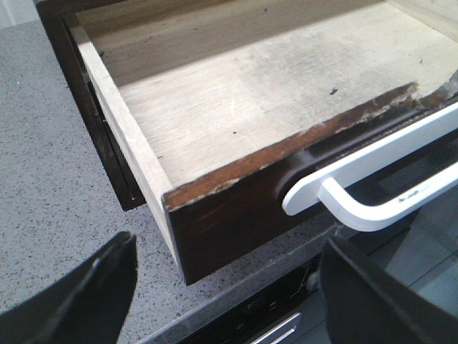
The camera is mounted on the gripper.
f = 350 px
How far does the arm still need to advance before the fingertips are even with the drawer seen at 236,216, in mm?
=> The drawer seen at 236,216 is 45 mm ahead.
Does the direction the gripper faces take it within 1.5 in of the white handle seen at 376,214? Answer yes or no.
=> no
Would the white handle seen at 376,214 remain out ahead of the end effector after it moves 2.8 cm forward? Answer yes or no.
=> yes
